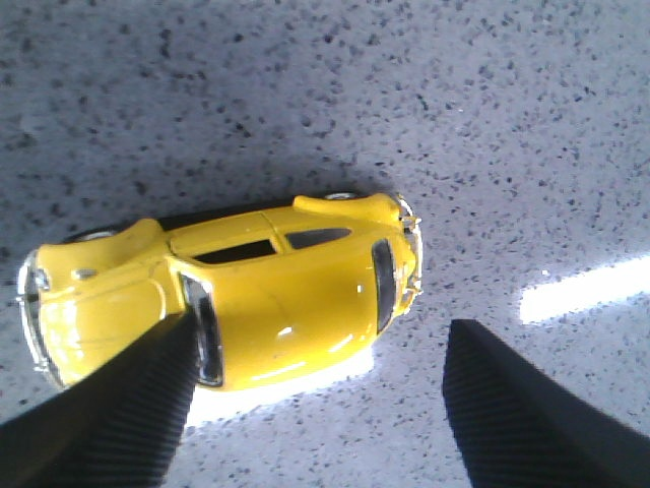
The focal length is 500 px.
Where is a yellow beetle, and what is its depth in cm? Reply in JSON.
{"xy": [291, 287], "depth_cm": 11.7}
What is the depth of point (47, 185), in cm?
12.8
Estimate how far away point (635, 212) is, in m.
0.206
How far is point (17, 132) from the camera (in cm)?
12.4
